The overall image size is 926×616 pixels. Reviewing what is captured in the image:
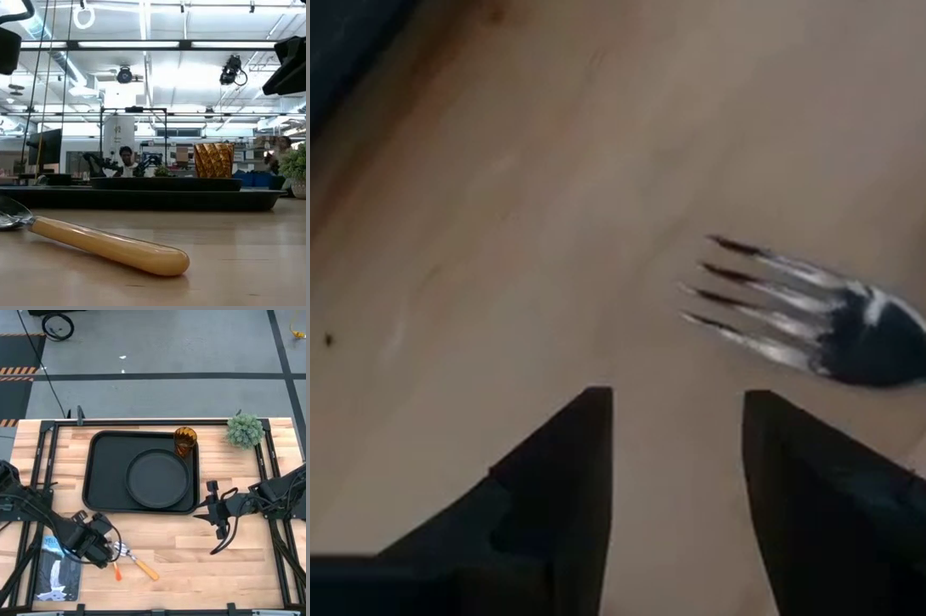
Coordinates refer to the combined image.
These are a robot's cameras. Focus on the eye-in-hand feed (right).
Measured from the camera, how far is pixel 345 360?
0.518ft

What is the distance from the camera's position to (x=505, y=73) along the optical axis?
0.15 metres

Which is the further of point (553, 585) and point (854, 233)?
point (854, 233)

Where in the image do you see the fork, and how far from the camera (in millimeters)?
[852,324], 143 millimeters

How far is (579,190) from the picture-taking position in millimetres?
149

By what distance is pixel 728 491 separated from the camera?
150 millimetres

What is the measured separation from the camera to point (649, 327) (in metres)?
0.15

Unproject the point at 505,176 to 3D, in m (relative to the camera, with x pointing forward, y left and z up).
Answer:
(0.150, 0.025, 0.029)

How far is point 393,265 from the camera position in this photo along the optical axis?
155 mm

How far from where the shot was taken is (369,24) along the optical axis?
0.13 m

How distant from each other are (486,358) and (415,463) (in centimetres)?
3.0

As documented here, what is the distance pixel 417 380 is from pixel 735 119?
0.09m

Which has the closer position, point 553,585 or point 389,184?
point 553,585

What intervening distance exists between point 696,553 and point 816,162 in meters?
0.09

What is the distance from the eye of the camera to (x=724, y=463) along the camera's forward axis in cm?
15.0

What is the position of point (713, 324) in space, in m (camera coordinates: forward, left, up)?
(0.148, -0.020, -0.004)

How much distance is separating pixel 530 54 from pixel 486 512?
11.0 centimetres
